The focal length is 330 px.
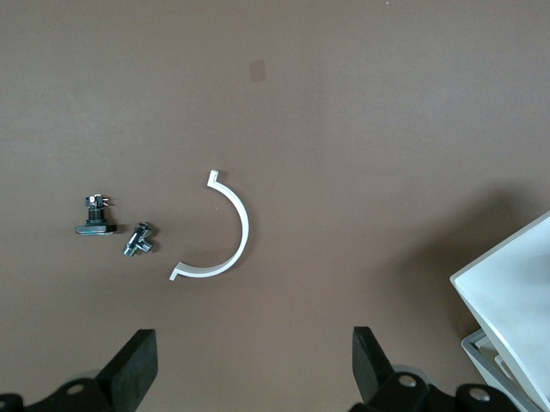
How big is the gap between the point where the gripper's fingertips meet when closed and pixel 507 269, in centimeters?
36.2

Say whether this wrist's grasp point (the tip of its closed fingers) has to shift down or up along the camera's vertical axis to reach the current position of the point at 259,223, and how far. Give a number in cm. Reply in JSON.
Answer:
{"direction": "up", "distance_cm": 3.9}

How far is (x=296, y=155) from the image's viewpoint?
0.532 m

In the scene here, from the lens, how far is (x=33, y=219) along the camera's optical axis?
557 mm

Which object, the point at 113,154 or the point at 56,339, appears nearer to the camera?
the point at 113,154

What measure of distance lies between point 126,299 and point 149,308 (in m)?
0.042

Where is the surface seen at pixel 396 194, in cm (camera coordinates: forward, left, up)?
(53.8, -19.2, 2.5)

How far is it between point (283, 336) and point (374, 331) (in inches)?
6.26

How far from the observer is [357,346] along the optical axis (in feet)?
0.456

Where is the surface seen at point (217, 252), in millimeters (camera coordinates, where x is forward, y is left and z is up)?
(560, 100, -72)

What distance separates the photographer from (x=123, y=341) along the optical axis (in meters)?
0.591

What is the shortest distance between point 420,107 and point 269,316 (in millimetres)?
422

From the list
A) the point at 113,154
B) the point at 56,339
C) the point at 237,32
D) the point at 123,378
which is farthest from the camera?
the point at 56,339

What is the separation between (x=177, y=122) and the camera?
52.6 cm

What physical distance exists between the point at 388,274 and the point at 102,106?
54.1cm

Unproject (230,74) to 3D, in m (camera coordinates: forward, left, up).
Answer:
(0.513, 0.072, 0.210)

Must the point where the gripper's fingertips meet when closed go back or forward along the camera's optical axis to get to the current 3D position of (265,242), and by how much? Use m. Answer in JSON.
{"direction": "forward", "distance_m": 0.392}

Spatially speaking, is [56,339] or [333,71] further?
[56,339]

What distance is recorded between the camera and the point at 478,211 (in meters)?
0.539

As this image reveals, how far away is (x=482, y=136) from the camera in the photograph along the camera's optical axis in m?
0.520

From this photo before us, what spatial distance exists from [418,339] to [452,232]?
198 millimetres

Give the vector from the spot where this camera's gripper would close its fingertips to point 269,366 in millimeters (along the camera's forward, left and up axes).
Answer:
(429, 4, -220)

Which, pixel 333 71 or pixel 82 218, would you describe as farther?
pixel 82 218

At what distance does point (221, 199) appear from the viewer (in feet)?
1.789

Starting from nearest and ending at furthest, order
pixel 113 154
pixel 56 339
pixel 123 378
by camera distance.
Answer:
pixel 123 378, pixel 113 154, pixel 56 339

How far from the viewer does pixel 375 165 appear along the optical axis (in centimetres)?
53.1

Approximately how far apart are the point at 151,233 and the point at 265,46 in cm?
35.0
